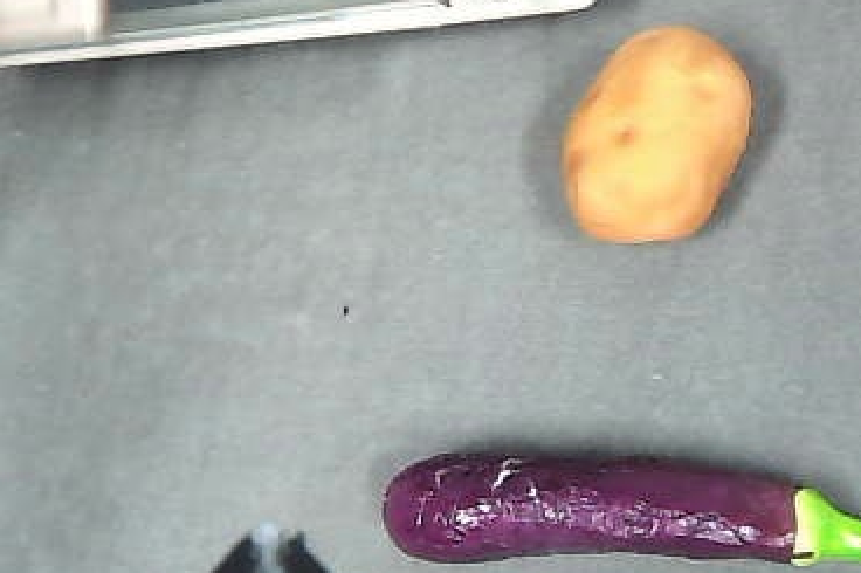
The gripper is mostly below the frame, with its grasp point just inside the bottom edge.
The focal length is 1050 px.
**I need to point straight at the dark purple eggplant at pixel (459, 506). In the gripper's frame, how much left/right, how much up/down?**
right 2.7 inches; down 4.7 inches

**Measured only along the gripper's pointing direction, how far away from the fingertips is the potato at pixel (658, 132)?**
11.2 inches

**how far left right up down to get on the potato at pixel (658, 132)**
right 5.6 inches; up 0.3 inches

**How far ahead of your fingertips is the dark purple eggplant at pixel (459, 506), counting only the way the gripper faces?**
9.0 inches

